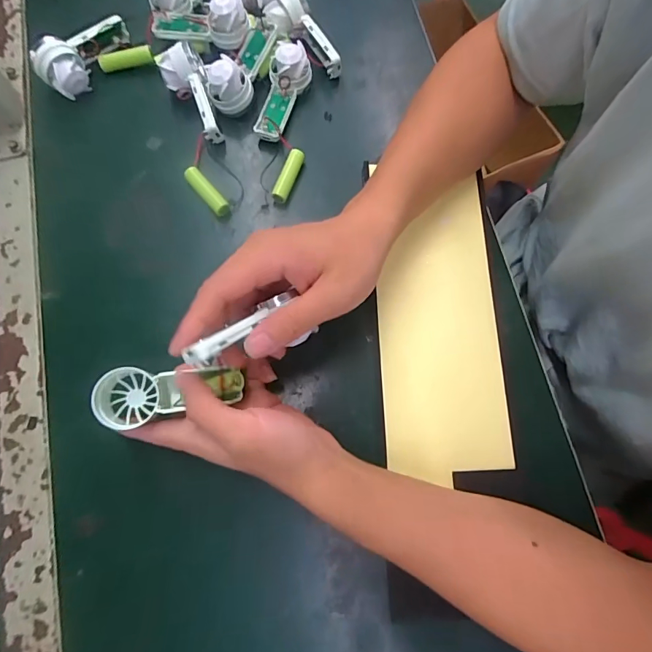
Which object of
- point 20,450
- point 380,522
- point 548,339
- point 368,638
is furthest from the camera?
point 548,339

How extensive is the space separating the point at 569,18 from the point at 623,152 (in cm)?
9.5

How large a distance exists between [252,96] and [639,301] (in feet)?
1.198

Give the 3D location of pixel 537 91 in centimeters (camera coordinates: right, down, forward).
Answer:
(16.2, -18.0, 31.9)

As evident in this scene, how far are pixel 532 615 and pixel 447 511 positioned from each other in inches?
2.83

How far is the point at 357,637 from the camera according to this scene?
0.958 ft

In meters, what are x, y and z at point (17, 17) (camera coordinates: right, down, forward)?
(-0.310, -0.310, 0.436)

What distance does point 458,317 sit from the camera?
382mm

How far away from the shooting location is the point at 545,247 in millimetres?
365

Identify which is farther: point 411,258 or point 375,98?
point 375,98

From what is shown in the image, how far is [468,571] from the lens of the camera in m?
0.253

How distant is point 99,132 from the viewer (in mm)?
408

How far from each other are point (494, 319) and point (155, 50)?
1.355ft

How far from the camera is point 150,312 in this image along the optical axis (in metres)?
0.360

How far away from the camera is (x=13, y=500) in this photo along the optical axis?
1.052 ft

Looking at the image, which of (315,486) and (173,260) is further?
(173,260)

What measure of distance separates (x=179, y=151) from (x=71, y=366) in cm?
21.3

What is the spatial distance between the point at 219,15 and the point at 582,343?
432 mm

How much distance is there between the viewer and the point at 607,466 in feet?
1.426

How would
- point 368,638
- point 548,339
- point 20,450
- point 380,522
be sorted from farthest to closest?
point 548,339, point 20,450, point 368,638, point 380,522

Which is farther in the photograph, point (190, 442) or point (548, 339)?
point (548, 339)

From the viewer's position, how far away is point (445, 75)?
343mm

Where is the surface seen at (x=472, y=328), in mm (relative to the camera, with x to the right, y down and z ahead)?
(135, 2, 379)
